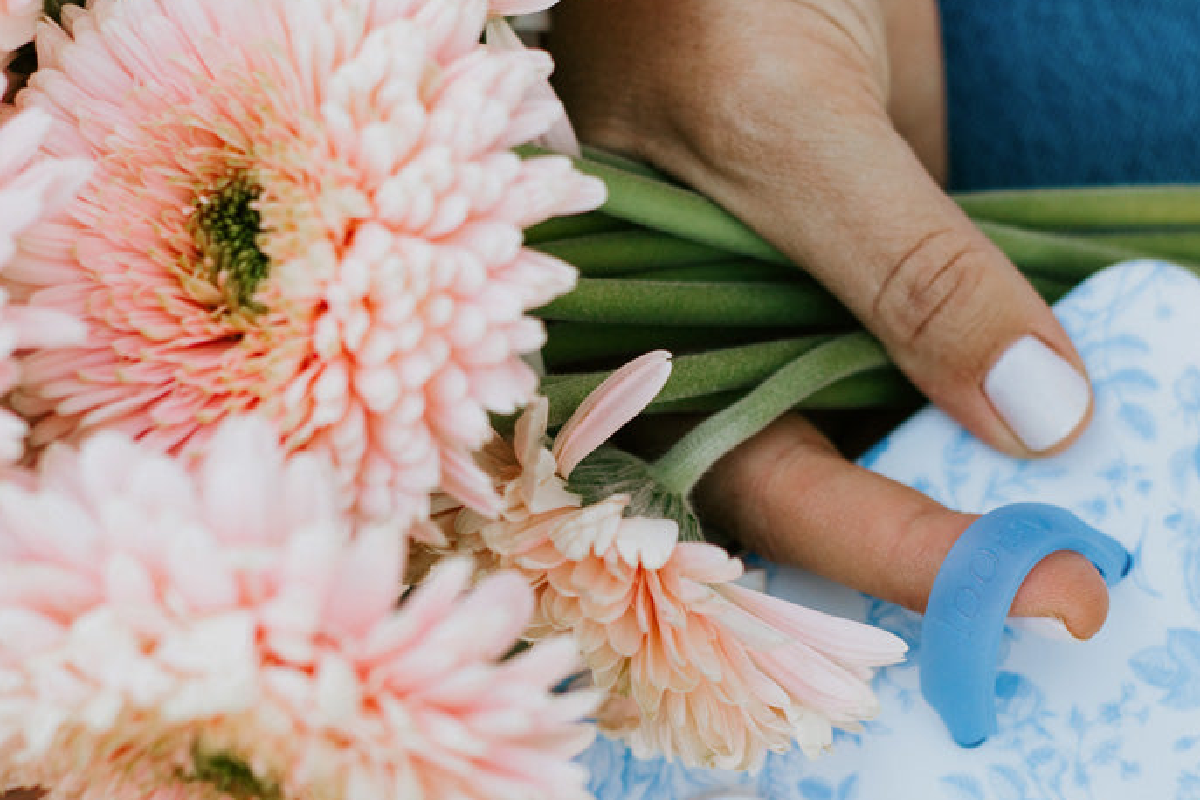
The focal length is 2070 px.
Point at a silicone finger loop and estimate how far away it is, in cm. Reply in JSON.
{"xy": [989, 603], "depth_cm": 28.8}
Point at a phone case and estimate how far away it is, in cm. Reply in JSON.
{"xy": [1057, 751], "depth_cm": 31.1}
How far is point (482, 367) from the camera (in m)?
0.24
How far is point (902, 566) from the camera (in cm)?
30.1
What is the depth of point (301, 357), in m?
0.24
